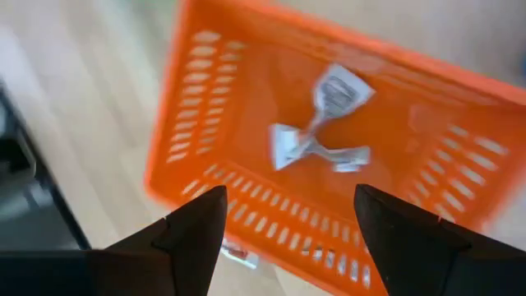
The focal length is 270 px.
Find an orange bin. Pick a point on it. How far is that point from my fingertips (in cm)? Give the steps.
Where the fingertips would meet: pixel (289, 194), depth ≈ 10.9 cm
Orange bin: pixel (246, 98), depth ≈ 17.4 cm
Ahead = object depth - fingertip depth = 17.4 - 10.9 = 6.5 cm
Right of the fingertips ≈ -2.2 cm
Down from the fingertips ≈ -5.2 cm
Straight-line distance = sqrt(ahead^2 + right^2 + down^2) = sqrt(6.5^2 + (-2.2)^2 + (-5.2)^2) = 8.6 cm
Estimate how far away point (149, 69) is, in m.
0.198
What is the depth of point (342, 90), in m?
0.147
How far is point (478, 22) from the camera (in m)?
0.130
